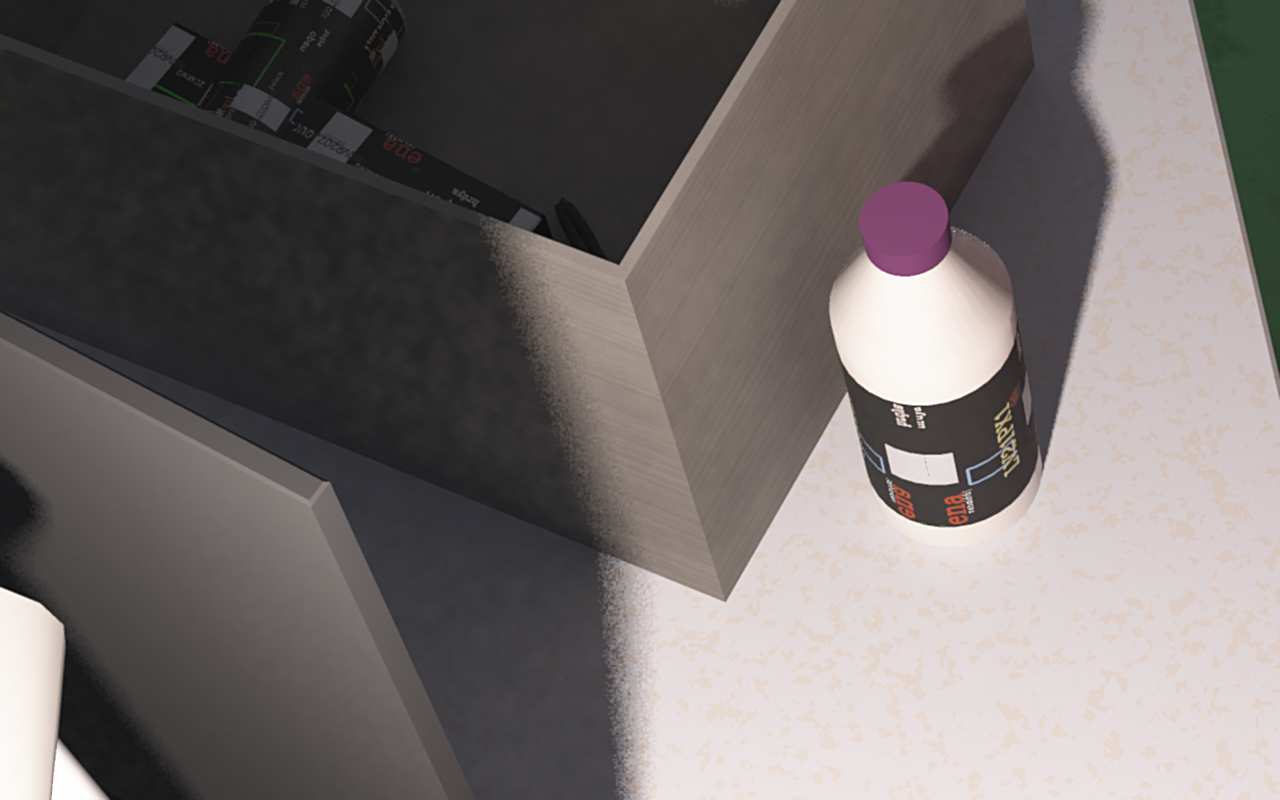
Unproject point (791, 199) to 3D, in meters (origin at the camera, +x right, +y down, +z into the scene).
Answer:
(0.053, -0.070, 1.470)

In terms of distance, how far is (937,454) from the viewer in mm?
1488

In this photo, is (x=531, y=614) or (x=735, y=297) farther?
(x=531, y=614)

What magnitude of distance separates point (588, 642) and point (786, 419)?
0.110 metres

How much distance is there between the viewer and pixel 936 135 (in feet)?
5.178

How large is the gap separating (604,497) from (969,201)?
0.205 meters

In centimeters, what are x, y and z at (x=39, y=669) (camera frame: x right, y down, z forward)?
(-15.3, 6.8, 107.1)

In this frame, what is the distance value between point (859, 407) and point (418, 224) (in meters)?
0.182

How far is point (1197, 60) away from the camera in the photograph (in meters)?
1.639

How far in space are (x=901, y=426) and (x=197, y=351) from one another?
0.957 feet

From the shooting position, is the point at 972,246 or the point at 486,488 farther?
the point at 486,488

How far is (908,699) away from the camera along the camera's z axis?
1517 mm

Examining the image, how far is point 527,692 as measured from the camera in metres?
1.544

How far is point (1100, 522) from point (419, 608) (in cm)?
25.5

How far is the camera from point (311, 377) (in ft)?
5.148

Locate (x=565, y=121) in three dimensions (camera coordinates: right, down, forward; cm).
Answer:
(-3.0, -11.0, 167.1)

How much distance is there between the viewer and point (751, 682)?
153.1 centimetres

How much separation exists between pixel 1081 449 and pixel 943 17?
0.168m

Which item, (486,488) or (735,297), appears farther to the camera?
(486,488)

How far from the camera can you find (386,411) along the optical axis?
1560 millimetres

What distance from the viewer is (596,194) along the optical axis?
5.415 ft
